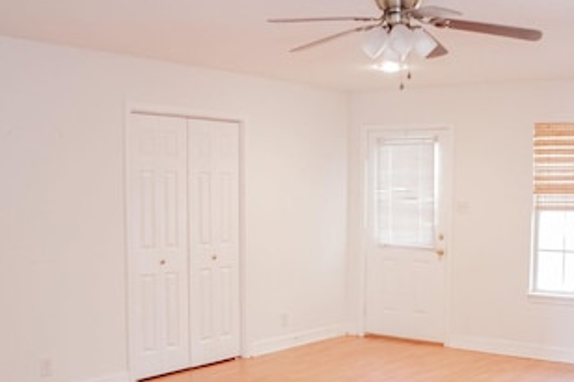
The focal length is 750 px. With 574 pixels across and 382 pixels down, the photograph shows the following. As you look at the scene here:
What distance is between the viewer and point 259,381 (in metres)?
5.82

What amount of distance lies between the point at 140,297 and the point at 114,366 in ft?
1.82

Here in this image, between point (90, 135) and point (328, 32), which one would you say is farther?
point (90, 135)

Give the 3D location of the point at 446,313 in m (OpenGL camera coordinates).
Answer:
(1.53, -1.18, -7.02)

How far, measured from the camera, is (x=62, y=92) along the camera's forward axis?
5.37 metres

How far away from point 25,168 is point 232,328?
231cm

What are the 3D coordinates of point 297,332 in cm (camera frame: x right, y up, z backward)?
(10, -136, -711)

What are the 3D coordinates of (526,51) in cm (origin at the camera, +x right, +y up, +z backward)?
(162, 94, -502)

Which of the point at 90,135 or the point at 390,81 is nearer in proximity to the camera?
the point at 90,135

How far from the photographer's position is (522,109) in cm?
657

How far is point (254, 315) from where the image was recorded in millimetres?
6710

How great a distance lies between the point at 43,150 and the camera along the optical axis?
526 centimetres

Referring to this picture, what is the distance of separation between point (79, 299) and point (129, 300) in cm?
42

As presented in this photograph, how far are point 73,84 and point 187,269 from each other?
1.70 meters

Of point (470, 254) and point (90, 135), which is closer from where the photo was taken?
point (90, 135)

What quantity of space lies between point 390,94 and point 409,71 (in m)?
1.75

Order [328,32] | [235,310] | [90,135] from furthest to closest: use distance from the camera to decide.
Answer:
1. [235,310]
2. [90,135]
3. [328,32]

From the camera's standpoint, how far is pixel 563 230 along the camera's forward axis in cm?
643

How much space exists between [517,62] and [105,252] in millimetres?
3347

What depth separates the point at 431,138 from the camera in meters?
7.16

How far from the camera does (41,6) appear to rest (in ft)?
13.8

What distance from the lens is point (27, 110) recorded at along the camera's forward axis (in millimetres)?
5185

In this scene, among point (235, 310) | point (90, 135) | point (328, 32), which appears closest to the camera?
point (328, 32)
